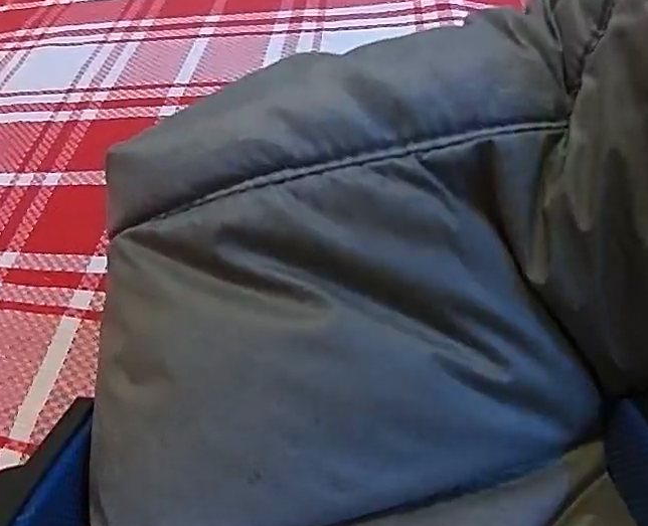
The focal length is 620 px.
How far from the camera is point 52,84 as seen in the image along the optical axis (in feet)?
0.859

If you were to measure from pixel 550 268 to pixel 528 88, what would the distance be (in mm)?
29

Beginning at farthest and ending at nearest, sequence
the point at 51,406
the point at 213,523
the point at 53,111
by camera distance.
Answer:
the point at 53,111, the point at 51,406, the point at 213,523

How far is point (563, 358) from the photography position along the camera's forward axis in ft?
0.308

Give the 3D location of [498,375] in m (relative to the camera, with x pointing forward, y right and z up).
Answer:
(0.090, 0.026, -0.017)

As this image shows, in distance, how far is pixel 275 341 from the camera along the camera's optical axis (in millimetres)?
87

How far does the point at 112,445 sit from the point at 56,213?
13.5 centimetres

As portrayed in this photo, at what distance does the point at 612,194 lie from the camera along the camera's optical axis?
8.5 cm

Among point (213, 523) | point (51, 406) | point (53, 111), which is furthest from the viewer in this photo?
point (53, 111)

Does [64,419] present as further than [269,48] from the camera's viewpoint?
No

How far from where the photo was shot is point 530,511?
0.285ft

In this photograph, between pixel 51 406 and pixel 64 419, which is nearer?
pixel 64 419

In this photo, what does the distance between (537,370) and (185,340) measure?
0.054m

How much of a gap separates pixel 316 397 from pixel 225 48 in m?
0.209

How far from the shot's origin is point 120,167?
0.098 meters

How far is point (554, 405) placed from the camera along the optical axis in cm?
9.3

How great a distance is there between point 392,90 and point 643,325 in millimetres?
54

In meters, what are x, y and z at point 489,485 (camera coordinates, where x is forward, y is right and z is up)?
(0.090, 0.025, -0.035)

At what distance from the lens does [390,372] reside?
0.088 m

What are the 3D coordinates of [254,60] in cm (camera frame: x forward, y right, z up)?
(24.7, -3.0, 8.3)

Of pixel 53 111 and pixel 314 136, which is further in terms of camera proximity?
pixel 53 111

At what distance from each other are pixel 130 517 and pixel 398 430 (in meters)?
0.043

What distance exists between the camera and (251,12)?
28.0cm
